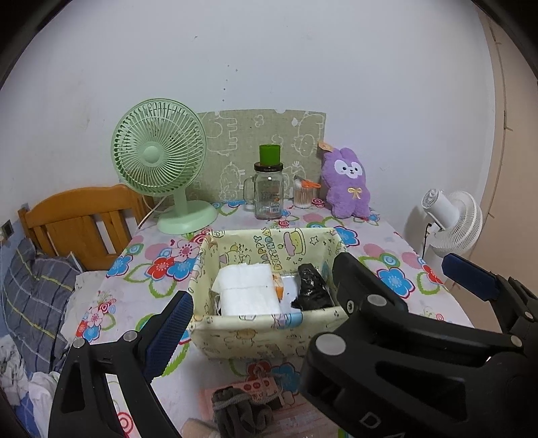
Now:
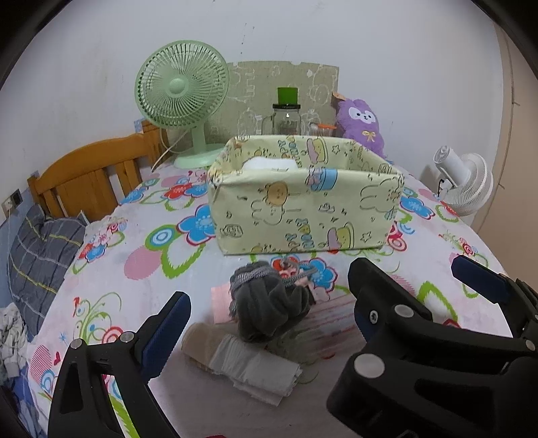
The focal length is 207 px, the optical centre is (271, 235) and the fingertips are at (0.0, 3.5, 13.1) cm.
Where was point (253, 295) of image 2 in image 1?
[228, 418]
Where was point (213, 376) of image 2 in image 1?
out of view
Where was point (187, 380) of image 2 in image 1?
out of view
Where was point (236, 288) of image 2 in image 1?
[216, 410]
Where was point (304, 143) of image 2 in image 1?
[281, 237]
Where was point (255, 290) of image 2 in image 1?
[230, 413]
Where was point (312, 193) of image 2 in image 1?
[279, 330]
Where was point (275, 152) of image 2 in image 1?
[251, 248]
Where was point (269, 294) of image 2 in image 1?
[240, 419]
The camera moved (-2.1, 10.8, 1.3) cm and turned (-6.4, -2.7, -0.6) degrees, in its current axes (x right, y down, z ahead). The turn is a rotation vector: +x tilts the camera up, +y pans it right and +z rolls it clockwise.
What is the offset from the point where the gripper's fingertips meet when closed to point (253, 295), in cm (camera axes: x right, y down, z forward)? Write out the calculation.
Same point in image 1: (228, 418)
Lens distortion: too large to triangulate
Depth ~ 13.2 cm
Right of the camera ~ -1.2 cm
Down from the camera ~ 4.0 cm
Offset = (right, down, depth) - fingertips = (-1.2, 4.0, 13.2) - (0.0, 3.5, 13.1) = (-1.2, 0.5, 0.1) cm
Between the fingers? yes
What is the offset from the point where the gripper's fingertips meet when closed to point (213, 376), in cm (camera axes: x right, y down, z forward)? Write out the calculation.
Same point in image 1: out of view, so can't triangulate
Depth ~ 12.6 cm
Right of the camera ~ -4.4 cm
Down from the camera ~ 10.6 cm
Offset = (right, down, depth) - fingertips = (-4.4, 10.6, 12.6) - (0.0, 3.5, 13.1) = (-4.4, 7.1, -0.5) cm
Between the fingers? no
